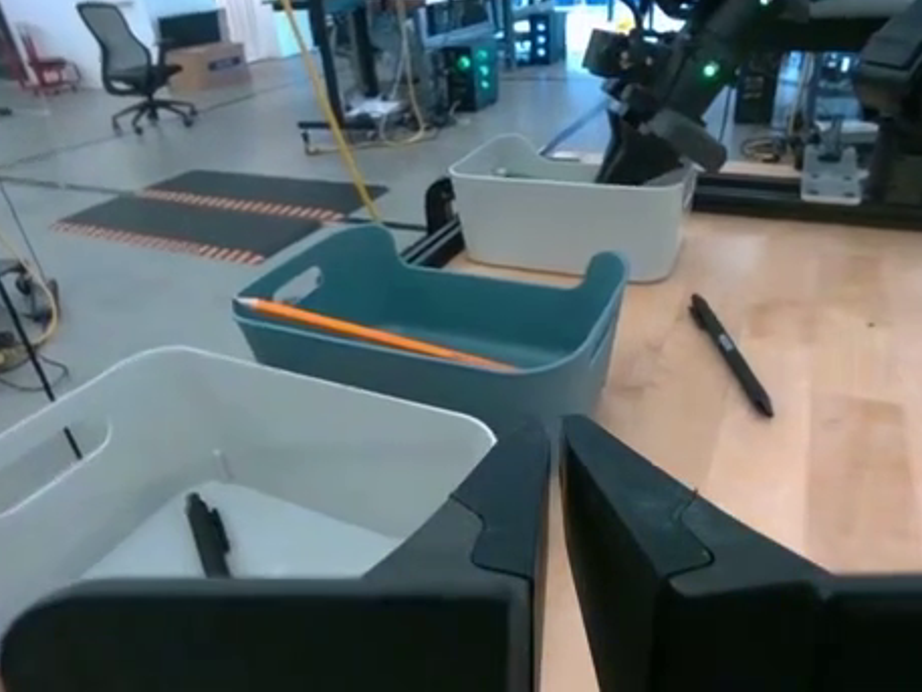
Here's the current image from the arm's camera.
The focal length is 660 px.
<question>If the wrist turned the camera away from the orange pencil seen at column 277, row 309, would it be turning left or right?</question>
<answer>right</answer>
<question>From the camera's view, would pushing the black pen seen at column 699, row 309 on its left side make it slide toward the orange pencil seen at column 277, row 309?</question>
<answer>no</answer>
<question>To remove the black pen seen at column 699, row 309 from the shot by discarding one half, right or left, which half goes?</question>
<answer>right</answer>
